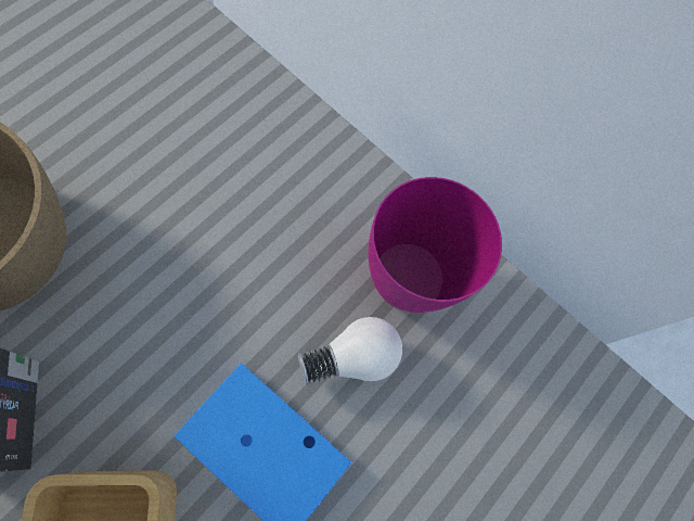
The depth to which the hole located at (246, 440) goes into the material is 0.4 cm.
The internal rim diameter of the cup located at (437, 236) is 9.2 cm.
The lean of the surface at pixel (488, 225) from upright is 3°.
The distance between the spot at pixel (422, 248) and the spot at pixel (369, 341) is 11.9 cm.
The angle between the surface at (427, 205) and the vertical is 8°.
